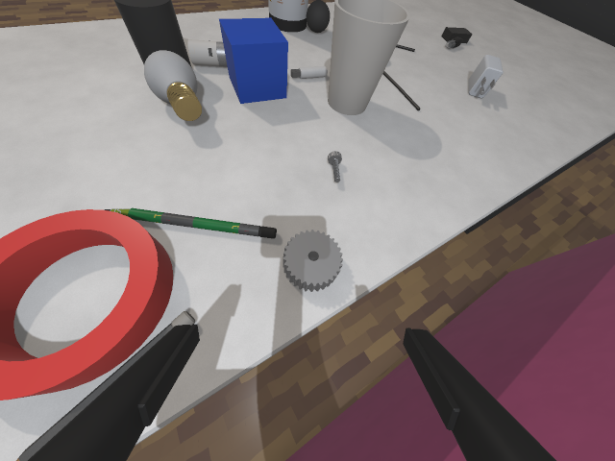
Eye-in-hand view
depth reading for the bolt at pixel <334, 161> = 9 in
camera-to-block at pixel <256, 59> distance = 9 in
distant one of the pen at pixel <198, 222>, the spot at pixel <218, 157> = The spot at pixel <218, 157>
the block at pixel <256, 59> → the gear at pixel <309, 268> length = 9 in
